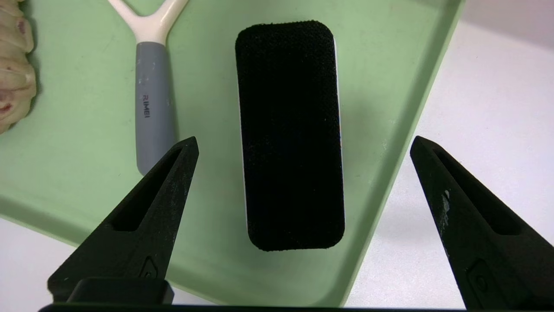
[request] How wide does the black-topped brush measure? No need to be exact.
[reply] 6 centimeters
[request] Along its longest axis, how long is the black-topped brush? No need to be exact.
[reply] 13 centimeters
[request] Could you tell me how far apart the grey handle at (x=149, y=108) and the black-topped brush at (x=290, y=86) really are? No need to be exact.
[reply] 9 centimeters
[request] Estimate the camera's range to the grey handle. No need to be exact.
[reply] 17 centimeters
